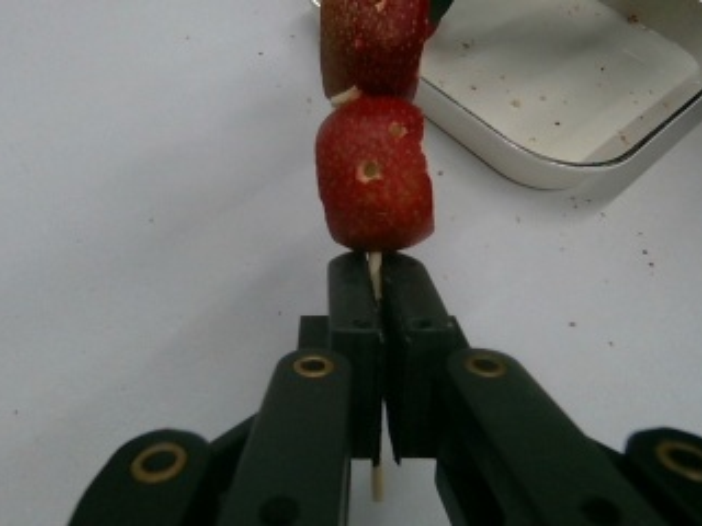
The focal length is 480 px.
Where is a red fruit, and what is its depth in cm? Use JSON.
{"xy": [376, 185], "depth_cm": 7.6}
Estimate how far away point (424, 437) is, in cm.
7.2
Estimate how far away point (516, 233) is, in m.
0.16
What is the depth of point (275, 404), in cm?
6.2
